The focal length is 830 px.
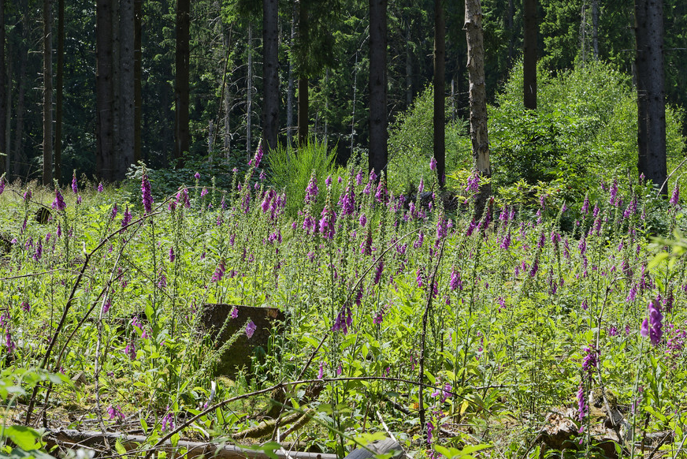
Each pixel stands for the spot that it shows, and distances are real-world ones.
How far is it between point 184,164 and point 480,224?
1220 centimetres

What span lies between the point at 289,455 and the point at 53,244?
3255 mm

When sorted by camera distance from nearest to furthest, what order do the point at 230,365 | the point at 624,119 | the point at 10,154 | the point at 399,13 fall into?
the point at 230,365
the point at 624,119
the point at 10,154
the point at 399,13

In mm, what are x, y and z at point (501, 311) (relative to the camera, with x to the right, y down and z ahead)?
(971, 507, 5369)

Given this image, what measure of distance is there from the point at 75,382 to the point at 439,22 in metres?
18.5

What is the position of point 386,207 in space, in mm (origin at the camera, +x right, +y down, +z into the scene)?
(351, -193, 7083)

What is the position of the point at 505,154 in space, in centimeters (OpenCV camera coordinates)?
(318, -149, 1693)

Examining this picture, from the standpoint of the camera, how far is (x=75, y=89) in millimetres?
51494

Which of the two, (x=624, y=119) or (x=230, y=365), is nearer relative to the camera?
(x=230, y=365)

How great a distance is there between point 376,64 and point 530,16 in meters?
5.49

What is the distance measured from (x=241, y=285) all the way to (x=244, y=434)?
1.88 m

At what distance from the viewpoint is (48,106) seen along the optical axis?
2843 centimetres

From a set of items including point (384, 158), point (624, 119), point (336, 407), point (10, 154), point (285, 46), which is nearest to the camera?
point (336, 407)

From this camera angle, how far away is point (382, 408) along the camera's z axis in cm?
394

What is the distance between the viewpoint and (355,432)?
3300mm

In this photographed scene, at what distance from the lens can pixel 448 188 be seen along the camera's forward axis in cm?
1425

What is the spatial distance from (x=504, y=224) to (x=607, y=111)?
21131 mm

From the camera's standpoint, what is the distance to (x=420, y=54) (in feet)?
157

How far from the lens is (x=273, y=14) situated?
16.5 metres

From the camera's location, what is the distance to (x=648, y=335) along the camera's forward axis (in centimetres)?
412

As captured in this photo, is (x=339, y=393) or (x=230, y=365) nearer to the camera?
(x=339, y=393)

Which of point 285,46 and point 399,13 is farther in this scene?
point 399,13

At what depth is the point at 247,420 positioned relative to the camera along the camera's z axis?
3809 millimetres
